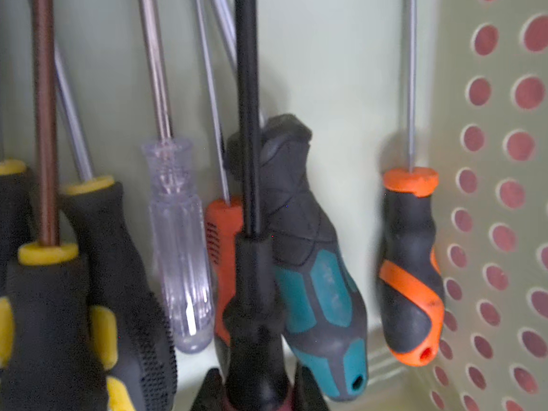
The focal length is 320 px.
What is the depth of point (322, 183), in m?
0.13
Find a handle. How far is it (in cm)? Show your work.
Pixel: (326, 309)
Edge pixels: (290, 114), (337, 400)
Size in pixels = √((337 - 290)² + (400 - 114)²) = 290 px
Physical size ≈ 10.0 cm
Depth = focal length · physical size / size in pixels = 320 · 10.0 / 290 = 11.0 cm
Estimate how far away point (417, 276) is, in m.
0.13
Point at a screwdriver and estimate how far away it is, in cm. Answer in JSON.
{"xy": [130, 331], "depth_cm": 9.9}
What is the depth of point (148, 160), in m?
0.10
